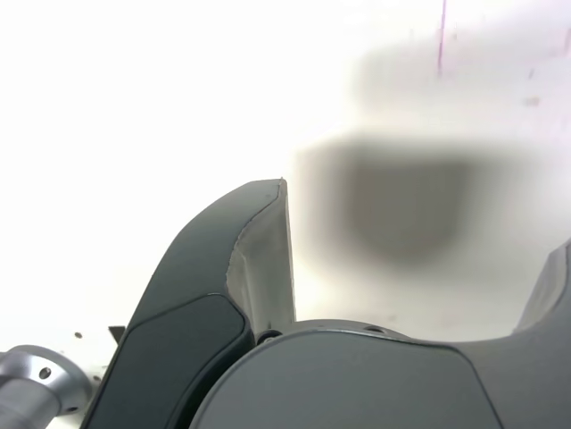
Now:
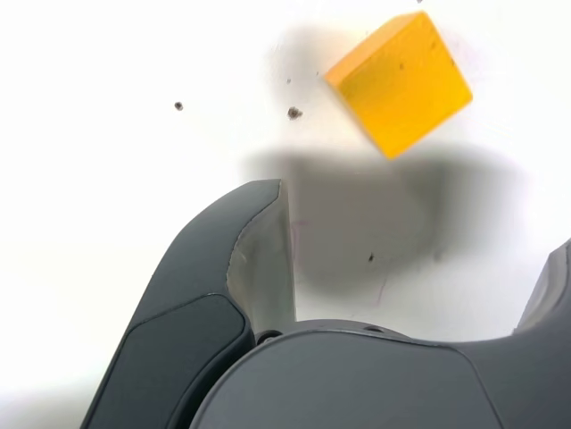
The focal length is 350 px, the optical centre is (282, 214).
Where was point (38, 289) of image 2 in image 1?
[183, 105]
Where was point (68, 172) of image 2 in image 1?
out of view
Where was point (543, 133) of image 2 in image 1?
out of view
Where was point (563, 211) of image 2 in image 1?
out of view
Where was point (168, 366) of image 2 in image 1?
on the gripper
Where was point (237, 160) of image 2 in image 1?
out of view
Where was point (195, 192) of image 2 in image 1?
out of view
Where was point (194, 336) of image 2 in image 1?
on the gripper
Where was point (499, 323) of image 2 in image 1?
out of view
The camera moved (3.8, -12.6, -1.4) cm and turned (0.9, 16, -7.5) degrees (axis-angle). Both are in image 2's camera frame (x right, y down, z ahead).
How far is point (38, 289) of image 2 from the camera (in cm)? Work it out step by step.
In image 1: (183, 105)
Lens distortion: small
Without the rotation = (183, 105) rotated by (-0.9, -16, 7.5) degrees = (84, 78)
Shift in y = 78 - 289 = -211 px
Pixels from centre = 78 - 214 = -136 px
Depth = (focal length * move down - pixels from centre * move ahead) / shift = (350 * (-12.6) - (-136) * (-1.4)) / (-211) = (-4410 - 190.4) / (-211) = -4600.4 / (-211) = 21.8 cm
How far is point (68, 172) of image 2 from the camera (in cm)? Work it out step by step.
In image 1: out of view, so can't triangulate
Depth: about 18.5 cm
